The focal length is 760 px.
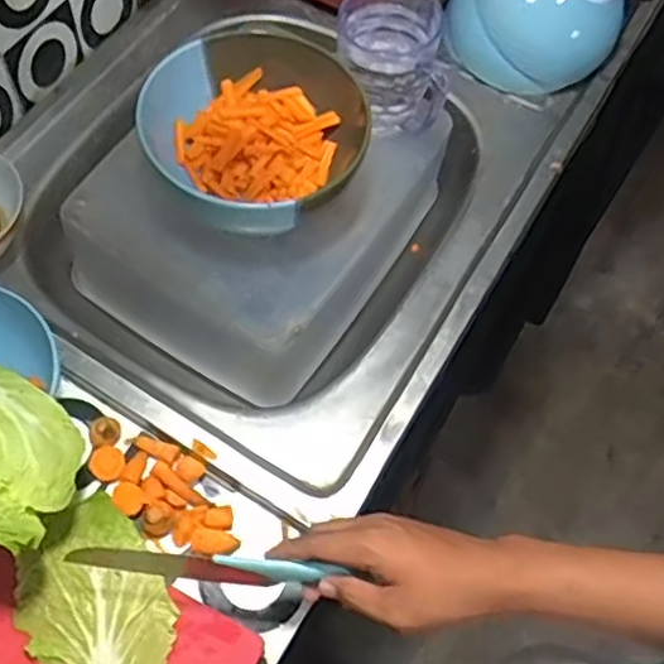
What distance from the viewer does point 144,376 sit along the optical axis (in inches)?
26.13

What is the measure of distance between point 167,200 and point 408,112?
0.26 meters

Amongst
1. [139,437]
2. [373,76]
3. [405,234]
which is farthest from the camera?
[405,234]

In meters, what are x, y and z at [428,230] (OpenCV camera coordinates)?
(0.106, -0.115, 0.874)

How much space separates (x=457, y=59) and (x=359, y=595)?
0.63m

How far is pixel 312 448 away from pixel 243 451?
60mm

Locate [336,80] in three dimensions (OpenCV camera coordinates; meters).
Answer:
(0.001, -0.234, 0.708)

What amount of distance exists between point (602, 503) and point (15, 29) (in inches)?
53.51

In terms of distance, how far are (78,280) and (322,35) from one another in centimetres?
40.8

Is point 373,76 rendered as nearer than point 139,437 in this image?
No

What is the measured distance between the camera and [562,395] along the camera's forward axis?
1639 mm

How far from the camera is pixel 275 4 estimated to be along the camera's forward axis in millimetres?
916

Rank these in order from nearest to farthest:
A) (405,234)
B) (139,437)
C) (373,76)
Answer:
(139,437)
(373,76)
(405,234)

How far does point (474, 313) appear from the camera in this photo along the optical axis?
2.376ft

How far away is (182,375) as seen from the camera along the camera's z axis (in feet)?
2.58

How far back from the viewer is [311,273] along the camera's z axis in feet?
2.33

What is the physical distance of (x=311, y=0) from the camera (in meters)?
0.90

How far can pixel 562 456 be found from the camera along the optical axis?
1593 mm

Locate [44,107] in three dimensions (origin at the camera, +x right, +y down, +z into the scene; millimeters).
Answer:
(-315, -244, 797)

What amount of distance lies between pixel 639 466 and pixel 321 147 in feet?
3.85

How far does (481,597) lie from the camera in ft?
1.55

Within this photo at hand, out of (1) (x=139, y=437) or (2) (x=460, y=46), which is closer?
(1) (x=139, y=437)
